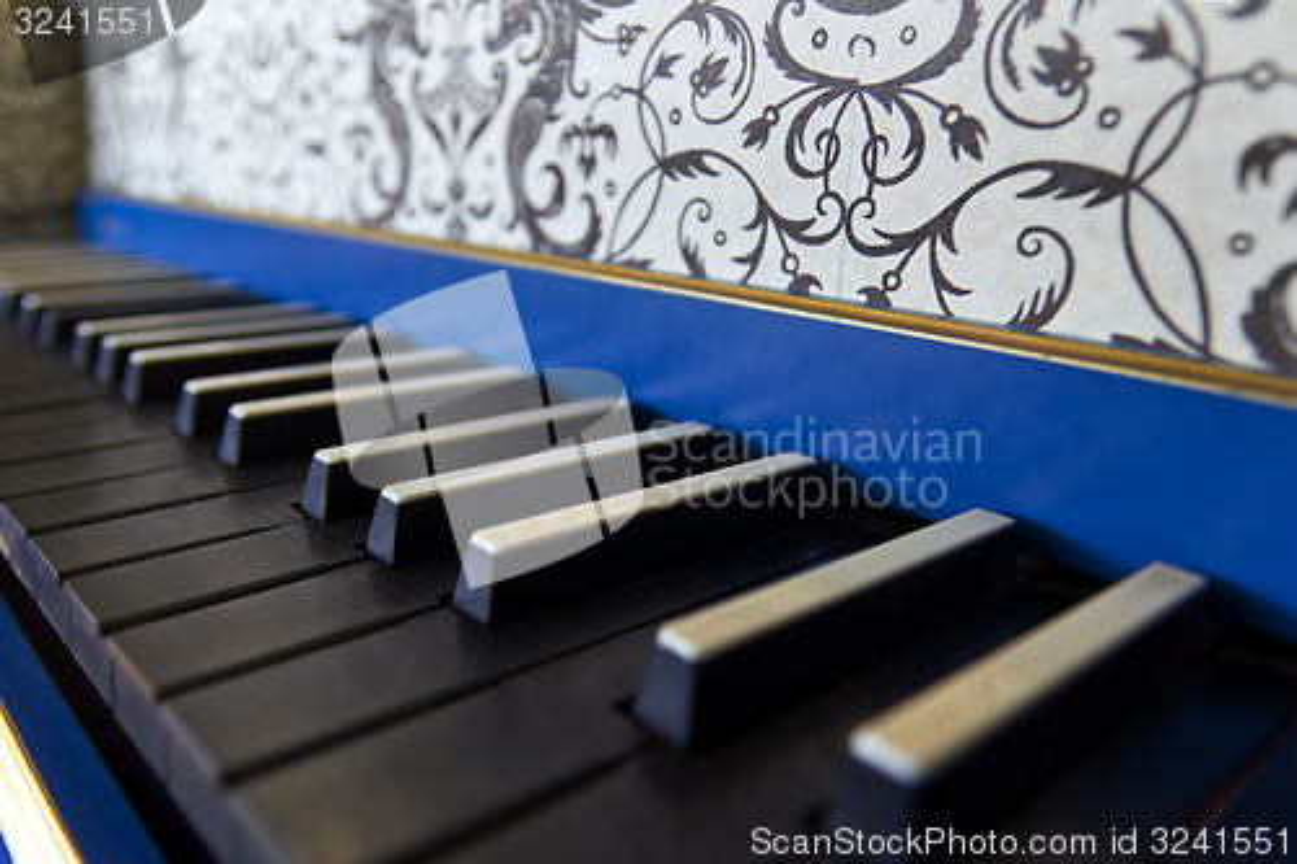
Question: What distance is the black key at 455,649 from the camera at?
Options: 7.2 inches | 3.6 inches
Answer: 7.2 inches

